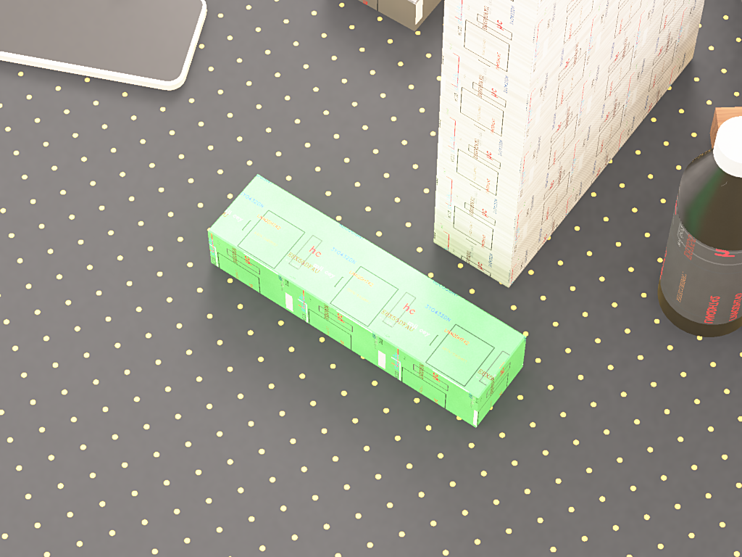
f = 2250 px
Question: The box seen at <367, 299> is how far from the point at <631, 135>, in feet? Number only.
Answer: 0.7

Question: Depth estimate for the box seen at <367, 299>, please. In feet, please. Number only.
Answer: 4.2

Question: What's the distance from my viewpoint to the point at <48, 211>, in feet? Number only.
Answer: 4.4

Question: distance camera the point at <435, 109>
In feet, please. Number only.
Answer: 4.5

